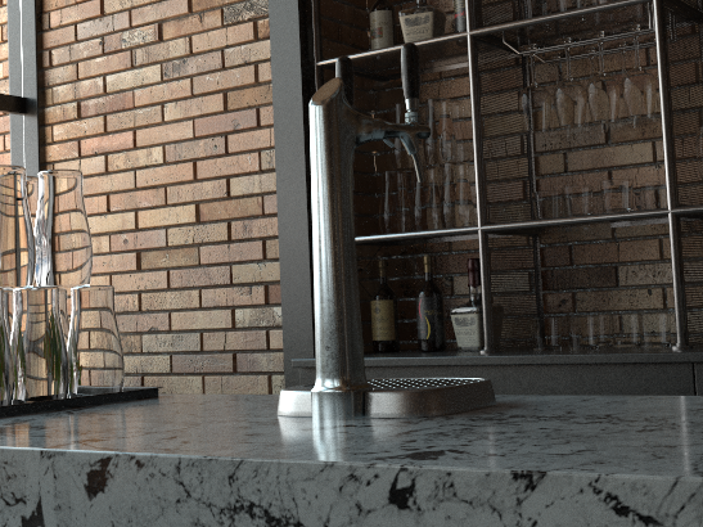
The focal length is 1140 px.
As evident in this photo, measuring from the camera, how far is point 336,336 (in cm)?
154

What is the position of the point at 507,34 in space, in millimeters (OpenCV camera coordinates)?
(461, -680, 3346)

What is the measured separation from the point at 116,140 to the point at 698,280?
6.93 ft

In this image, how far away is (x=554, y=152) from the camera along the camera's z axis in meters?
3.55

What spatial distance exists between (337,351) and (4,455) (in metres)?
0.44

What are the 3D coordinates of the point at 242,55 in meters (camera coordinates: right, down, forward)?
(-0.36, -0.68, 3.74)

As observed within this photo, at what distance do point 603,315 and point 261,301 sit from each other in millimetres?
1089

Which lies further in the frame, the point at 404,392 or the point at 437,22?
the point at 437,22

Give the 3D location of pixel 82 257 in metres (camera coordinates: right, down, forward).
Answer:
(-0.48, -0.01, 2.03)

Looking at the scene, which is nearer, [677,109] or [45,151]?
[677,109]

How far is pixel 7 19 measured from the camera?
430 cm

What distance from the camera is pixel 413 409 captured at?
1505mm

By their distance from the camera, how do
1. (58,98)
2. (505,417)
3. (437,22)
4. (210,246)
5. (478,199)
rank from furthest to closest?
(58,98) > (210,246) > (437,22) > (478,199) > (505,417)

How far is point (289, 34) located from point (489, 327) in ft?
3.76

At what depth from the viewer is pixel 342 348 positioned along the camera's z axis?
154 centimetres

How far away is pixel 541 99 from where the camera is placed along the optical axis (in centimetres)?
320

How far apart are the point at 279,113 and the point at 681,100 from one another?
1.27m

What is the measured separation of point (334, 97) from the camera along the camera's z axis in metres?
1.56

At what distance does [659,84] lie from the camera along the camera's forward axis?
9.70ft

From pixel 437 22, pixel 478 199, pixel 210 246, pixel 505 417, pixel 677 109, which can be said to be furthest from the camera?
pixel 210 246

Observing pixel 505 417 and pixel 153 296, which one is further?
pixel 153 296

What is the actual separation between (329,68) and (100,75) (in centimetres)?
98

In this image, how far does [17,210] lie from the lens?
195 cm
